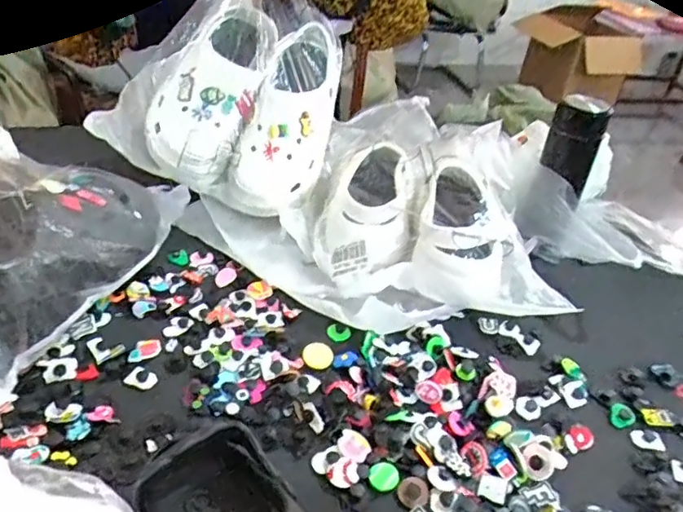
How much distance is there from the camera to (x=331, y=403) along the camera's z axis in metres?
0.51

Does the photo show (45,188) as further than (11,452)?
Yes

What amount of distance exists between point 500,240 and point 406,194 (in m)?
0.16

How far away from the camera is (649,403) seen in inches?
21.60

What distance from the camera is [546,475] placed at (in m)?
0.46

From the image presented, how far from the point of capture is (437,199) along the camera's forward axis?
0.65m

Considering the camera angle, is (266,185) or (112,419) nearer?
(112,419)

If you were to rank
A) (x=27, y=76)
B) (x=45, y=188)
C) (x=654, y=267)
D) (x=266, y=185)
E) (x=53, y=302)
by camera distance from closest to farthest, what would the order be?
(x=53, y=302) < (x=45, y=188) < (x=266, y=185) < (x=654, y=267) < (x=27, y=76)

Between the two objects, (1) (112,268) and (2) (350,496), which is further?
(1) (112,268)

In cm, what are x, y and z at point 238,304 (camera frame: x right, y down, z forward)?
(-11.2, 5.3, 62.0)

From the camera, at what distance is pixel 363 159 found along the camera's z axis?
27.86 inches

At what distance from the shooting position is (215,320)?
0.59 m

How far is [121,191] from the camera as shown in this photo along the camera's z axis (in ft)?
2.04

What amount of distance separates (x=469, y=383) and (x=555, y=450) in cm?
9.5

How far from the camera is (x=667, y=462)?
0.50 meters

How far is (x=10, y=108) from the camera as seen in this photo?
182.9cm

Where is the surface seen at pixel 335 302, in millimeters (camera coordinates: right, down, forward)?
(-6, 49, 606)

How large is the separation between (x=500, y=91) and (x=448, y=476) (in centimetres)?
117.5

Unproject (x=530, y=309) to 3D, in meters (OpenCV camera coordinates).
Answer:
(0.195, 0.055, 0.592)

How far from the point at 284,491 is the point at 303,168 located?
1.447ft

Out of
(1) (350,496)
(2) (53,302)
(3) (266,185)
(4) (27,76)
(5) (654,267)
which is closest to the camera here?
(1) (350,496)

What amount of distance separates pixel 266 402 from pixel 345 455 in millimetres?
87

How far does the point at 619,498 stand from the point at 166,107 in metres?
0.62
